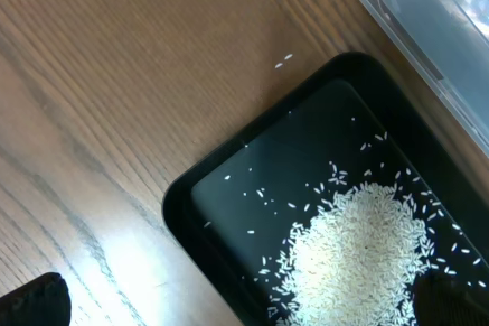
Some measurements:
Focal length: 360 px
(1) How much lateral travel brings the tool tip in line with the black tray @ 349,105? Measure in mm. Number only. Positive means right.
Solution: 88
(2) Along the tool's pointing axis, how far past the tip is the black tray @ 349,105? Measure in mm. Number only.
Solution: 208
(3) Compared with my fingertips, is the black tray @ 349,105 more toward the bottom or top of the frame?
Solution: top
